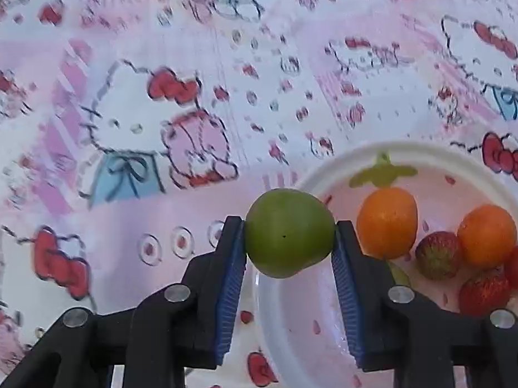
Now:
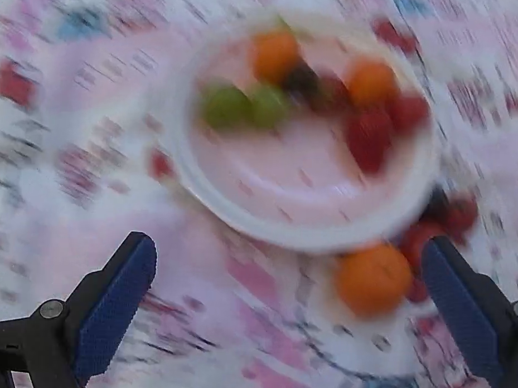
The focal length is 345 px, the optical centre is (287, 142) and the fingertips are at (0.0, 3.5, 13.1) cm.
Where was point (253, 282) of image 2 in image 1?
out of view
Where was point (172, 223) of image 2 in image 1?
out of view
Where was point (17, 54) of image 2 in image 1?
[52, 218]
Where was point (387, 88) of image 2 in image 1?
[507, 244]
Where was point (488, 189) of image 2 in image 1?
out of view
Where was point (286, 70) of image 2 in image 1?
[399, 241]
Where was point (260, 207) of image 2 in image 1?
out of view
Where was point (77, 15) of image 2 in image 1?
[121, 158]
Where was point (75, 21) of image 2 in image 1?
[119, 167]
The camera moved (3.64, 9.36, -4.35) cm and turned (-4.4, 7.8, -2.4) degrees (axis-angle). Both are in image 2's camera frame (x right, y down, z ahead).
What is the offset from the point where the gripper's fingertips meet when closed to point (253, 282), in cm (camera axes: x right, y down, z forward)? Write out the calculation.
Same point in image 1: out of view, so can't triangulate
Depth by eye ≈ 18.6 cm
Right of the camera ≈ -1.9 cm
Down from the camera ≈ 8.1 cm
From the fingertips = (right, down, depth) - fingertips = (-1.9, 8.1, 18.6) - (0.0, 3.5, 13.1) = (-1.9, 4.6, 5.5) cm
Would the fingertips close on that exact spot? no
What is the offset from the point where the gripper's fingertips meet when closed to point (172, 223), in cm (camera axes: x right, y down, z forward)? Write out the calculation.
Same point in image 1: out of view, so can't triangulate
Depth by eye ≈ 18.3 cm
Right of the camera ≈ -6.5 cm
Down from the camera ≈ 4.6 cm
From the fingertips = (right, down, depth) - fingertips = (-6.5, 4.6, 18.3) - (0.0, 3.5, 13.1) = (-6.5, 1.1, 5.2) cm
Would the fingertips close on that exact spot? no
